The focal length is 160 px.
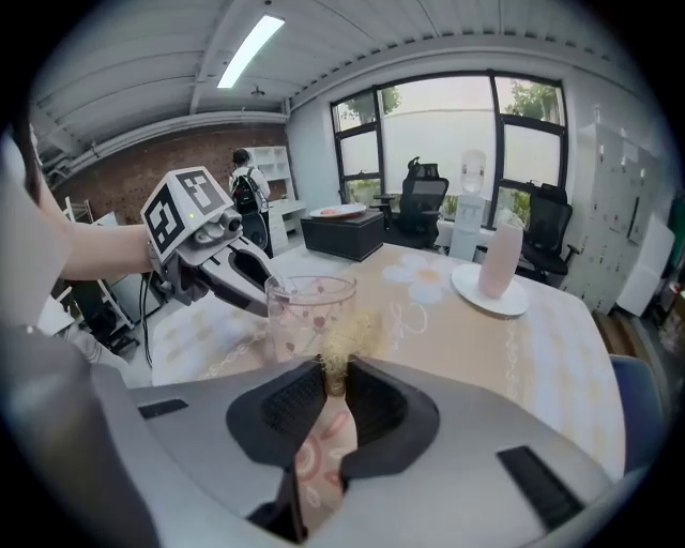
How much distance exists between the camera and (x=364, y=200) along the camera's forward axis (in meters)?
2.832

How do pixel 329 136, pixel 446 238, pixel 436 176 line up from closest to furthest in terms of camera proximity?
pixel 436 176, pixel 446 238, pixel 329 136

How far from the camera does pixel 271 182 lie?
2738mm

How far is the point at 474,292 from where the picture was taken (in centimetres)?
23.4

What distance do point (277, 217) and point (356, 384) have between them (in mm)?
3100

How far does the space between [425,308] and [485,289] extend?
0.126 meters

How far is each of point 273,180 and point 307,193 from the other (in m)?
0.739

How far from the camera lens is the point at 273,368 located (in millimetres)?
84

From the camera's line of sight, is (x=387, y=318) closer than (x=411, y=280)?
Yes

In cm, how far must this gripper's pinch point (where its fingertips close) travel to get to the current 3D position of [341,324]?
2.4

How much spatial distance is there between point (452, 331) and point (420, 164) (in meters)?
1.869

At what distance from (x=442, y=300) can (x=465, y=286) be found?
0.064 meters

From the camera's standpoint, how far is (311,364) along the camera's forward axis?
0.310 ft

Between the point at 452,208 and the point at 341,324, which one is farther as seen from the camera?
the point at 452,208

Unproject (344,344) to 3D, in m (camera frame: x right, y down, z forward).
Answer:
(0.004, 0.046, 0.106)

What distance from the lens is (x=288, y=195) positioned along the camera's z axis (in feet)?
10.196

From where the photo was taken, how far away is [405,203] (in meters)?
1.667

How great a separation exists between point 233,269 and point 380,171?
9.274 feet

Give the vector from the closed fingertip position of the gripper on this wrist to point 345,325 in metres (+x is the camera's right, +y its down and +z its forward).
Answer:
(0.012, -0.016, 0.014)

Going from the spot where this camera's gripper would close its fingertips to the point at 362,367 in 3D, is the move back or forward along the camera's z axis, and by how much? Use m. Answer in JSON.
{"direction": "back", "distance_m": 0.018}

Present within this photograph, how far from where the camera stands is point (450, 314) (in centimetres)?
21.2

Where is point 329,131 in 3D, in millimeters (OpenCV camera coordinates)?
(-156, -2547, 2251)

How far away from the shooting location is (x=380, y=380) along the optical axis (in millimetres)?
72

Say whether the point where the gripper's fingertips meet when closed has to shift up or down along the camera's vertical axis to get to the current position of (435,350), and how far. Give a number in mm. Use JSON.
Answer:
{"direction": "down", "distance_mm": 37}

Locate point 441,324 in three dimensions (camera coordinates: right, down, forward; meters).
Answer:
(0.145, 0.067, 0.200)

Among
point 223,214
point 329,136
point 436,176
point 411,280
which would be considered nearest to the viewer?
point 223,214

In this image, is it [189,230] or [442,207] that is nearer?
[189,230]
